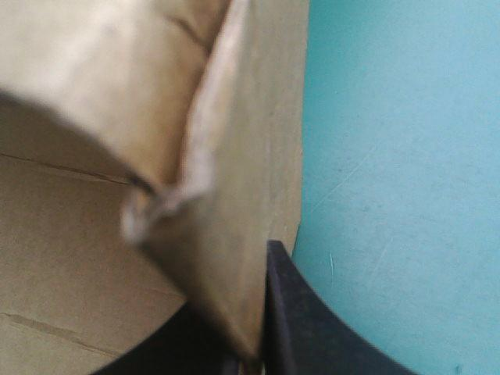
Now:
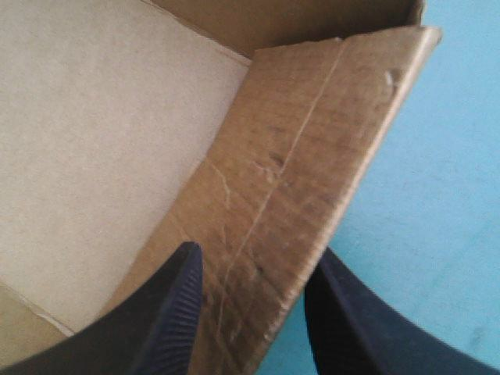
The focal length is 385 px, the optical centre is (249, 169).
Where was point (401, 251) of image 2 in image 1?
[439, 233]
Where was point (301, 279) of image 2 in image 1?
moved
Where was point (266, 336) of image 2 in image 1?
moved
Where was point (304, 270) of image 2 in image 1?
moved
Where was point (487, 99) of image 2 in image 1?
out of view
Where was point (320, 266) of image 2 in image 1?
on the gripper
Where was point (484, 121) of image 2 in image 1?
out of view
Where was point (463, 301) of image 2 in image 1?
out of view
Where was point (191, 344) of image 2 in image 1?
on the gripper
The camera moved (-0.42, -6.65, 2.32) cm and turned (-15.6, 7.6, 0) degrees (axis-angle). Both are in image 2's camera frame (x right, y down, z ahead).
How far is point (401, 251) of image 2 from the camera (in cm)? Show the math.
Same point in image 1: (439, 233)
Lens distortion: small
With the camera's turn undone = (439, 233) rotated by (15.6, -7.6, 0) degrees = (378, 127)
Disparity in y = 127 - 251 = -124 px
Pixels from centre = 127 - 169 = -42 px
Depth = (focal length × move down - pixels from centre × move ahead) / disparity = (385 × (-6.65) - (-42) × 2.32) / (-124) = (-2560.25 - (-97.44)) / (-124) = -2462.81 / (-124) = 19.9 cm
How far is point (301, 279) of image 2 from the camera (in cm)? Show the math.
Same point in image 1: it moved, so can't triangulate
Depth ≈ 9.8 cm
